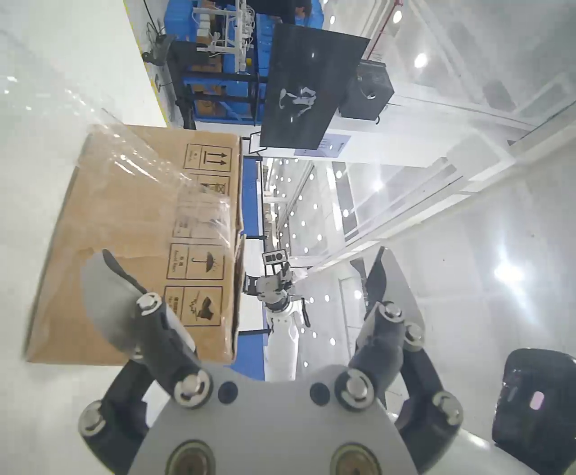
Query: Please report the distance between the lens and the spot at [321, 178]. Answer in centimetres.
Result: The camera sees the spot at [321, 178] at a depth of 627.1 cm.
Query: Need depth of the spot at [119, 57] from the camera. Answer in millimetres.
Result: The spot at [119, 57] sits 256 mm from the camera.
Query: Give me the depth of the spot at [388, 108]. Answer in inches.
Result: The camera is separated from the spot at [388, 108] by 131.3 in.
